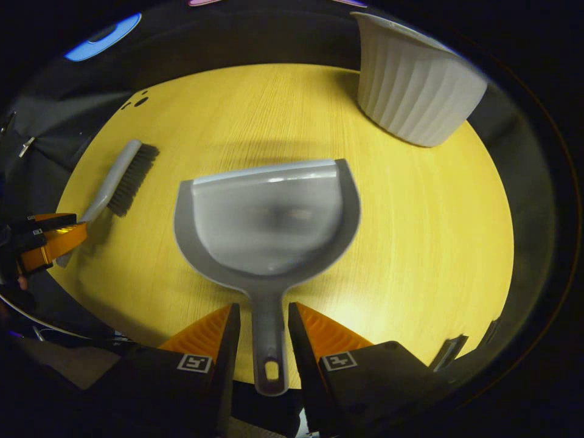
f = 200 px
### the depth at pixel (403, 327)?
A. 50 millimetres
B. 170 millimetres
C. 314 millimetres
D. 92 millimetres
B. 170 millimetres

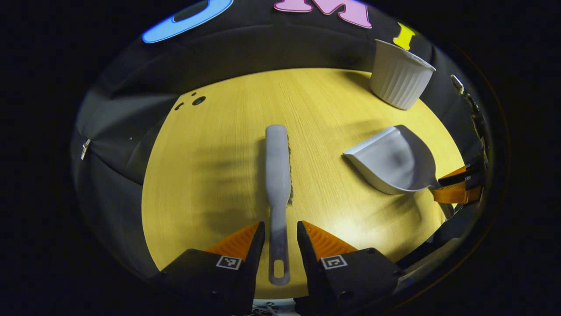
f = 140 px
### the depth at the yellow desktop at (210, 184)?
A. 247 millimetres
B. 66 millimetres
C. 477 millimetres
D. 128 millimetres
A. 247 millimetres

